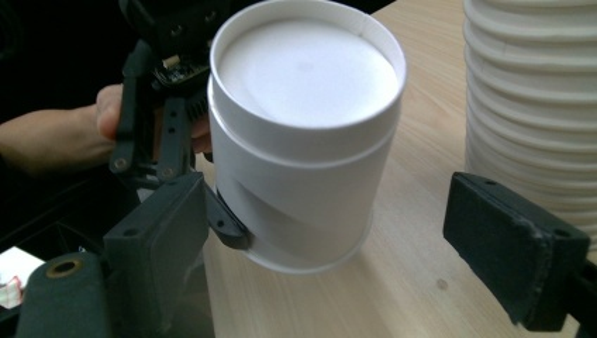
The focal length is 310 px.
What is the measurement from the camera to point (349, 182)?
0.082m

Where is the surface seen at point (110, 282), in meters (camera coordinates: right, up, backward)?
(-0.042, -0.026, -0.069)

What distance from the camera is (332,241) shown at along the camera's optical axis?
0.416 ft

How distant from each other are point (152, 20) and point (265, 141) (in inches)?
4.11

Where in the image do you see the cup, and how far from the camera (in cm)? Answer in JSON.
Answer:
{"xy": [306, 133], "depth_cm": 6.7}

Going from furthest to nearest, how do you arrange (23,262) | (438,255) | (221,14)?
(23,262), (438,255), (221,14)

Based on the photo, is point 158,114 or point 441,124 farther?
point 441,124

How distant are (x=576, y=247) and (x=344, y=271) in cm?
15.7

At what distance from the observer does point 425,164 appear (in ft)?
0.832

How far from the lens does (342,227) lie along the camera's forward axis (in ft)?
0.375

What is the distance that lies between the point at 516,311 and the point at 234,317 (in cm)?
18.8

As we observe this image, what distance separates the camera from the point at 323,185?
0.259ft

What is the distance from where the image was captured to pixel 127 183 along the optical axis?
0.134 metres

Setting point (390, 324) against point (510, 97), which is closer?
point (510, 97)

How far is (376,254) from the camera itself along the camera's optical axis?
0.706 ft

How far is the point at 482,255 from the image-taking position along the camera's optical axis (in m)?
0.095

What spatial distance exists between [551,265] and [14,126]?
0.436m

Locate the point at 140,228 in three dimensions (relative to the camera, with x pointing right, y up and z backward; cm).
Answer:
(-3.9, -1.5, -7.6)
